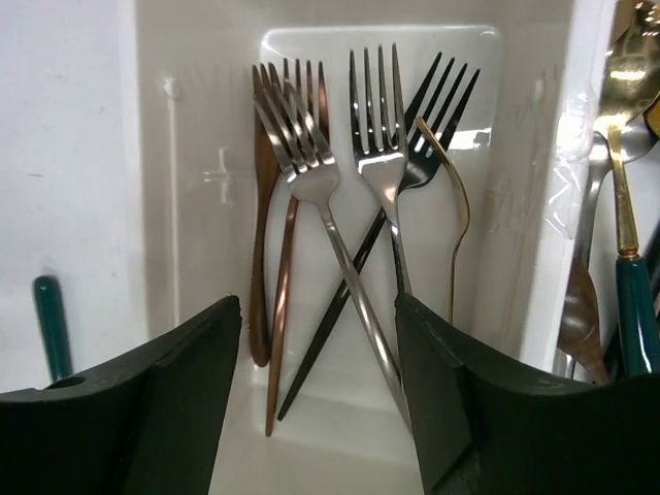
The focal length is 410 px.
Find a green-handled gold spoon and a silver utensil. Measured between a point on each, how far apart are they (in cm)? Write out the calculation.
Green-handled gold spoon: pixel (631, 85), depth ≈ 14.2 cm
Silver utensil: pixel (382, 162), depth ≈ 19.9 cm
Gap in the image plane ≈ 8.3 cm
Depth gap = 19.9 - 14.2 = 5.7 cm
Total distance = sqrt(gap in the image plane^2 + depth gap^2) = sqrt(8.3^2 + 5.7^2) = 10.1 cm
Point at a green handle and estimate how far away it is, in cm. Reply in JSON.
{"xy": [640, 339], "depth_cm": 18.0}
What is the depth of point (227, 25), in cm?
17.8
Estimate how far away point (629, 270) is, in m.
0.175
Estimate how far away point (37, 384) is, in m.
0.292
